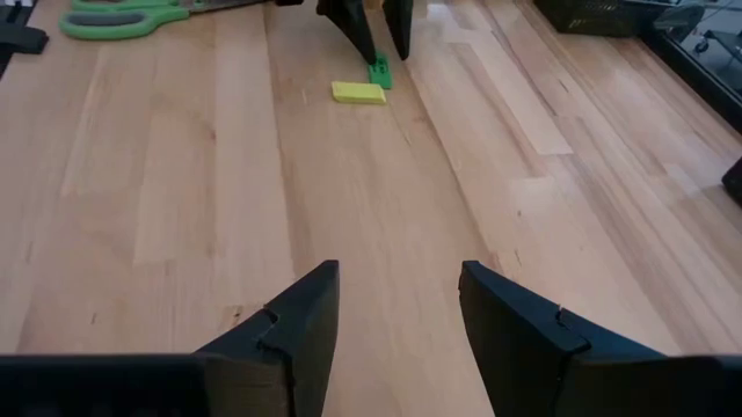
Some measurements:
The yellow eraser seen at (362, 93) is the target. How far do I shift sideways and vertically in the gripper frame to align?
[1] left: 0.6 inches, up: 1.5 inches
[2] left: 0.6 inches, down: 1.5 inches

[1]

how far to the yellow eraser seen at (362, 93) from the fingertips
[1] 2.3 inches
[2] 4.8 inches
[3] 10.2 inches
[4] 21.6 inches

[3]

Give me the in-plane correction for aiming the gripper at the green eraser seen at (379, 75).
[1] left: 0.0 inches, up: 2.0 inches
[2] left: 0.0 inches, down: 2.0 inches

[1]

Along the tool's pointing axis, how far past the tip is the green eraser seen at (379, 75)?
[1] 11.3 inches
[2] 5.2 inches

[1]

